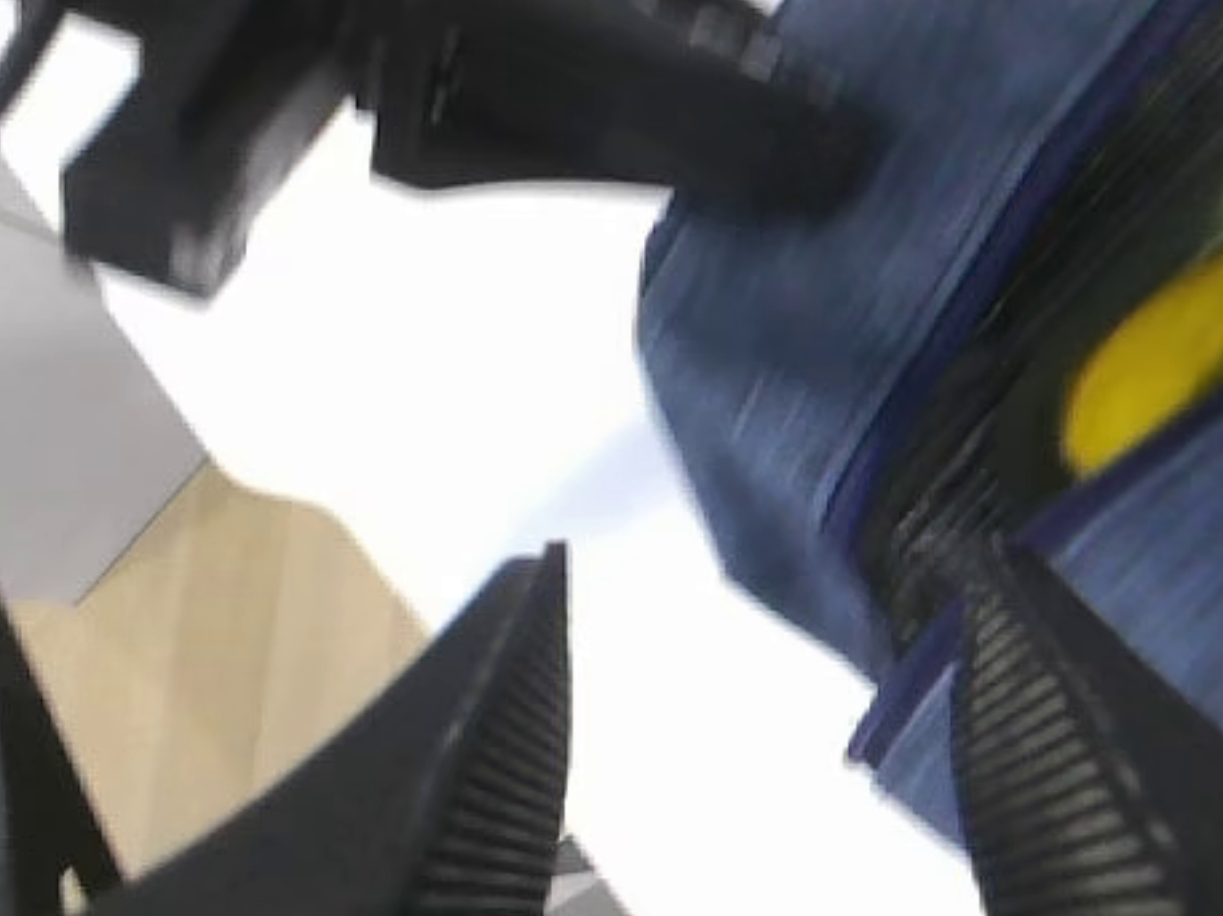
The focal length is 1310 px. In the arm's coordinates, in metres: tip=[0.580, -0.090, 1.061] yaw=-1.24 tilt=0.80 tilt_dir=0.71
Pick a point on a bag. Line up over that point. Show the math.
Bag: pixel (1133, 215)
Where the gripper would land: (1081, 718)
Offset right in the image ≈ 0.033 m
Offset up in the image ≈ 0.077 m
Image right, in the arm's axes = (cos(yaw), sin(yaw)) = (cos(-1.24), sin(-1.24)) = (0.325, -0.946)
Image up, in the arm's axes = (-sin(yaw), cos(yaw)) = (0.946, 0.325)
Move = offset right × image right + offset up × image up = 0.033 × (0.325, -0.946) + 0.077 × (0.946, 0.325) = (0.084, -0.006) m
New position = tip + move = (0.580, -0.090) + (0.084, -0.006) = (0.664, -0.096) m
Length of the move = √(0.084² + (-0.006)²) = 0.084 m
Lined up already (within 0.02 m)? 0.084 ≥ 0.02, so no
